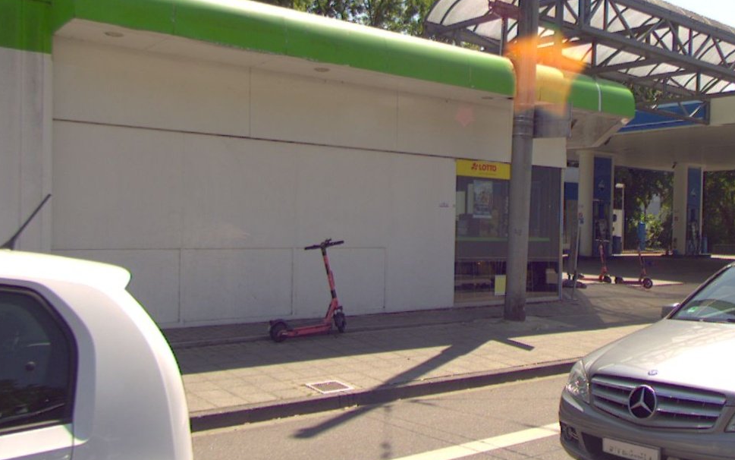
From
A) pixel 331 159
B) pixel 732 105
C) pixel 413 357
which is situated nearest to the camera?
pixel 413 357

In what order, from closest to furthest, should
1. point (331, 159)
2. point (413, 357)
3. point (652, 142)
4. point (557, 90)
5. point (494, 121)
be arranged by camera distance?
point (413, 357) < point (331, 159) < point (557, 90) < point (494, 121) < point (652, 142)

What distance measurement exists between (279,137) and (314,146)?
23.2 inches

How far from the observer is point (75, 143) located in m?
8.96

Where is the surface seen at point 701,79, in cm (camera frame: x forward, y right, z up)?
(1926, 882, 383)

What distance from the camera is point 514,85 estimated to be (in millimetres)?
11360

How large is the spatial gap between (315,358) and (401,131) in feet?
14.3

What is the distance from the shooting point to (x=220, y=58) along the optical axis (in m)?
9.78

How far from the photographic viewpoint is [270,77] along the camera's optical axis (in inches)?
406

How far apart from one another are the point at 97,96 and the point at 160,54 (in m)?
0.93

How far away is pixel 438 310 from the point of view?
11.9 metres

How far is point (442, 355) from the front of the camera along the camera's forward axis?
8.78m

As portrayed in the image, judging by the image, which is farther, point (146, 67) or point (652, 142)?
point (652, 142)

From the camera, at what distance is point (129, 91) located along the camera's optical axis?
9.28 m

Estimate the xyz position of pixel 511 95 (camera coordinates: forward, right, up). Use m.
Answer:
(11.95, 2.32, 2.08)

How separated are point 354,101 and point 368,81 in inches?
14.1

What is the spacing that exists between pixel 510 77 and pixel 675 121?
1552 cm

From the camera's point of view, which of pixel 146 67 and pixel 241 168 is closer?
pixel 146 67

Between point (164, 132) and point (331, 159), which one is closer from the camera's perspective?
point (164, 132)

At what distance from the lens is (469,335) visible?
10.1 meters

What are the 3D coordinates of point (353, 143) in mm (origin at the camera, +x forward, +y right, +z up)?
(11116, -189, 1217)

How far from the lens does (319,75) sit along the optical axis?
1070 centimetres

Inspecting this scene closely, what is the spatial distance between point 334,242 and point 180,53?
9.65ft
